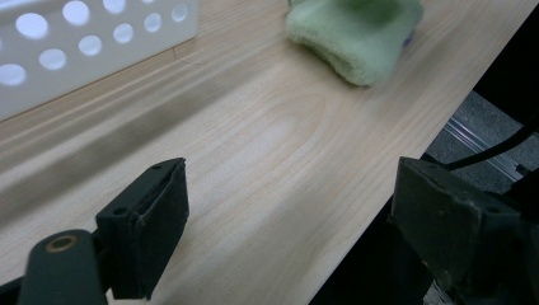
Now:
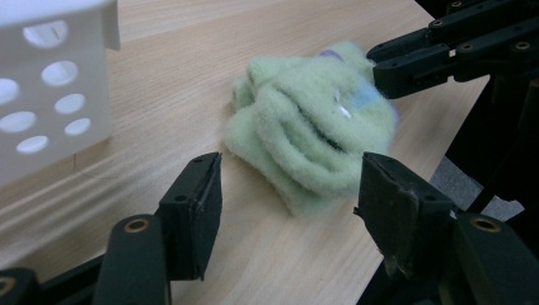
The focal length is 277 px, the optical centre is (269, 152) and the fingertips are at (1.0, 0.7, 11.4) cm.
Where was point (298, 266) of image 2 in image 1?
[363, 127]
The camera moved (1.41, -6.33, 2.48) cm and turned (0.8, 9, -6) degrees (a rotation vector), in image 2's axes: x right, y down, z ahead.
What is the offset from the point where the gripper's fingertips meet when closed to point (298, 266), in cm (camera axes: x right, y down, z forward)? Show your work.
In image 1: (363, 127)
Lens distortion: small
Without the rotation = (363, 127) rotated by (-0.8, -9, 6) degrees = (318, 139)
Shift in y = 139 - 266 = -127 px
Pixels from centre = 139 - 152 = -13 px
Depth = (focal length × move down - pixels from centre × move ahead) / shift = (277 × (-6.33) - (-13) × 2.48) / (-127) = (-1753.41 - (-32.24)) / (-127) = -1721.17 / (-127) = 13.6 cm
Right of the camera = (x - centre x) × depth / focal length = (298 - 269) × 13.6 / 277 = 1.4 cm
Down from the camera = (y - centre y) × depth / focal length = (266 - 152) × 13.6 / 277 = 5.6 cm
Offset = (right, down, depth) - fingertips = (1.4, 5.6, 13.6) - (1.0, 0.7, 11.4) = (0.4, 4.9, 2.2) cm
Between the fingers? no
